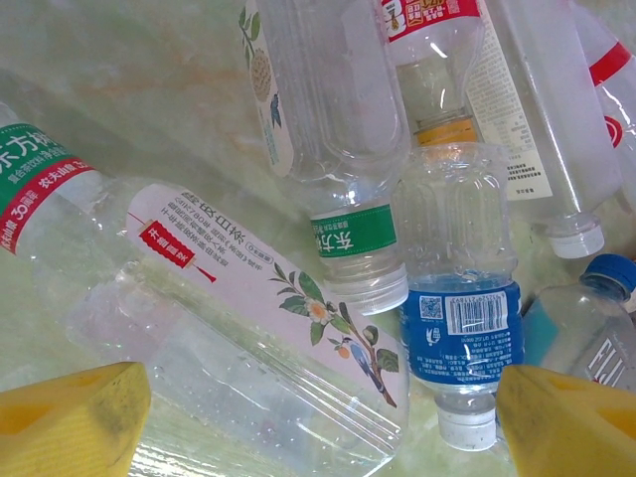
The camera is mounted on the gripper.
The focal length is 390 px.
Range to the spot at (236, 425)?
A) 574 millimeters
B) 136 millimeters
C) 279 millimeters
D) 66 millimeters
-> B
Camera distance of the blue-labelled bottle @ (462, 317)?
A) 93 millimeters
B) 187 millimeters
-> B
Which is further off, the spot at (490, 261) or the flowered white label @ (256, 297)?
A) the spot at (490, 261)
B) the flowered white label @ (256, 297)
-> A
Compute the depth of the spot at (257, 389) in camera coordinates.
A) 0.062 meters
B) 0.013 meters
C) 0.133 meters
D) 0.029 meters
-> C
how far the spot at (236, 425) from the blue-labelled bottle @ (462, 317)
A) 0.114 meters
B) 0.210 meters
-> A
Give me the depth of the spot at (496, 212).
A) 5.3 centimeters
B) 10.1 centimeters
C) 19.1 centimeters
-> C
